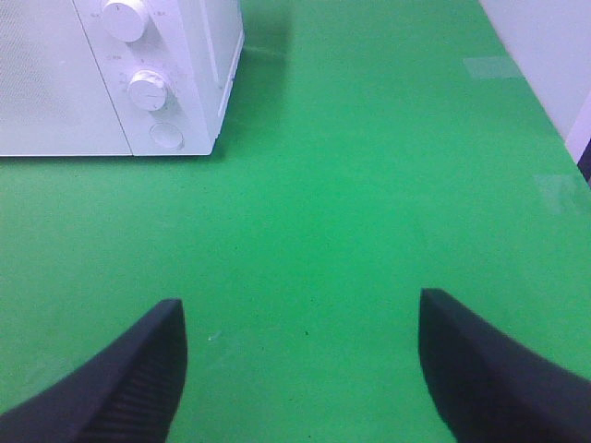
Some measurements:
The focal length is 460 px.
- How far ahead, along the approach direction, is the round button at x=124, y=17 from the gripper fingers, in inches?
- About 13.0 inches along the axis.
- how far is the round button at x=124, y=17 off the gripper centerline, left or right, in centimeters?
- About 14.0 centimeters to the left, I think.
